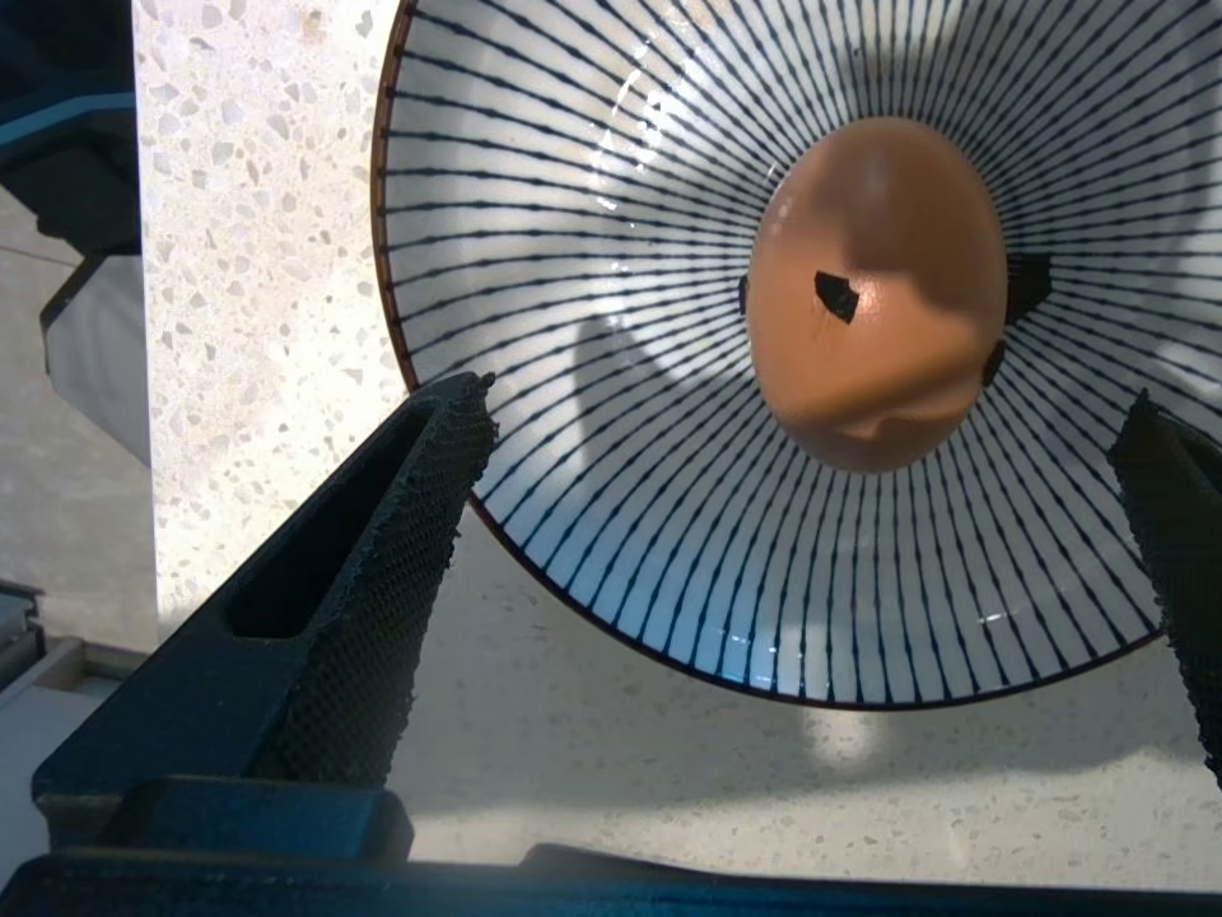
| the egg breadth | 4.1 cm |
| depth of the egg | 12.0 cm |
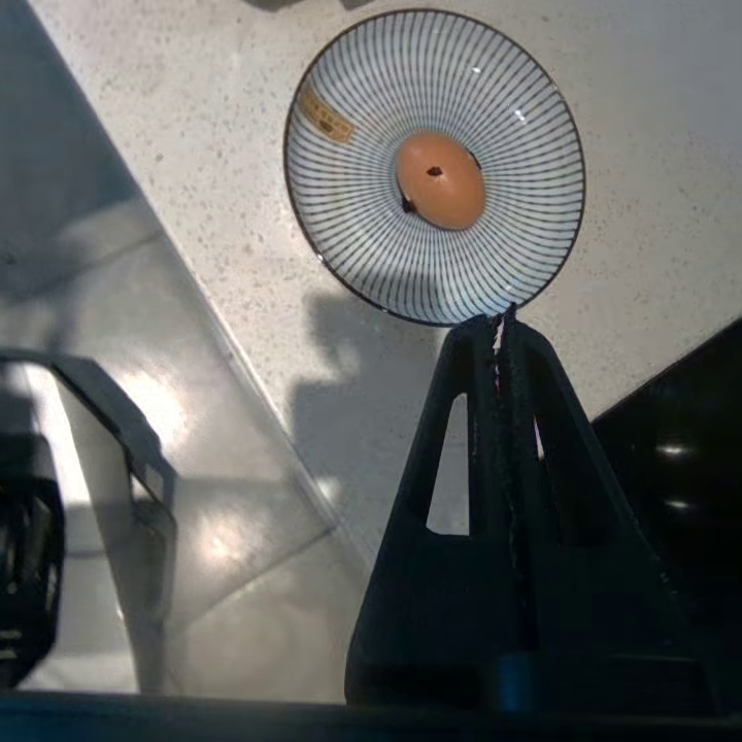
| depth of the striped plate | 39.3 cm |
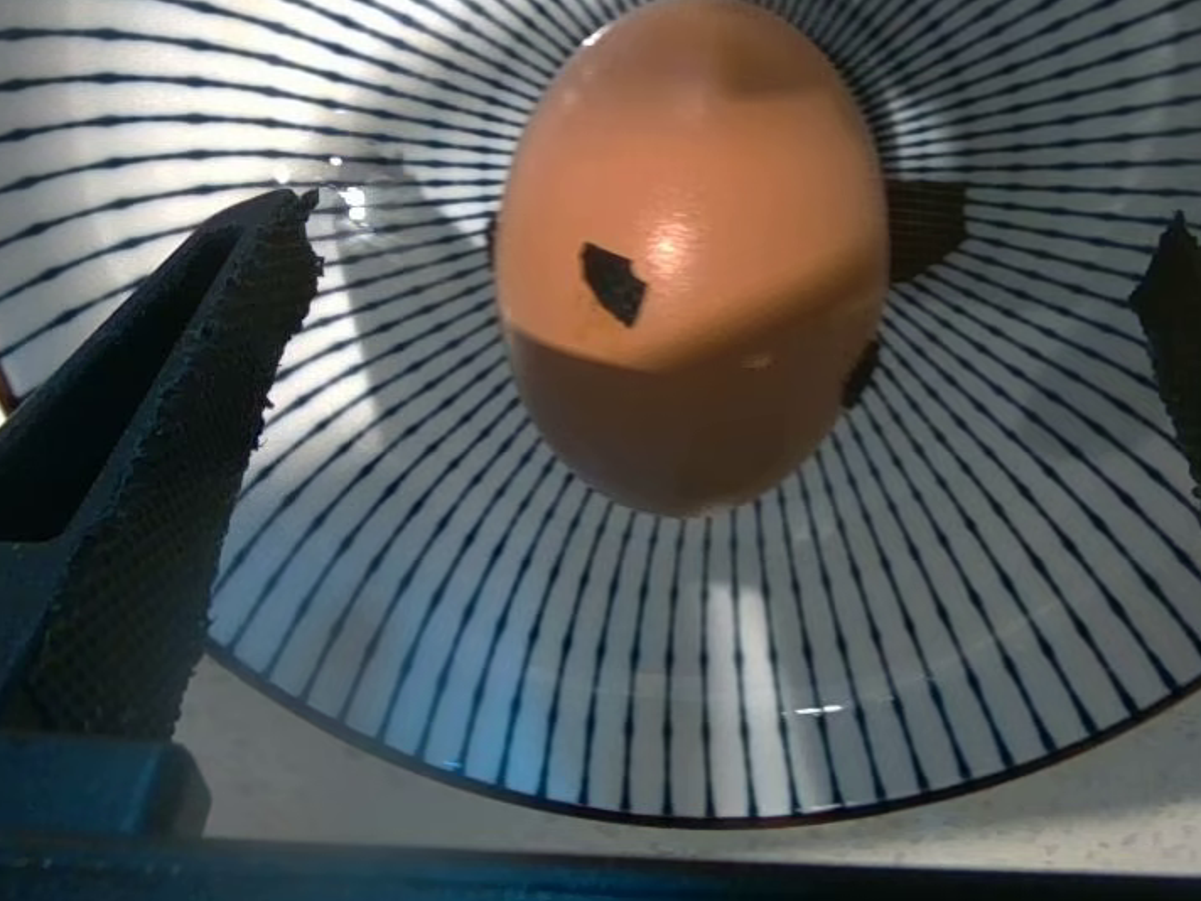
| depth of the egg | 10.2 cm |
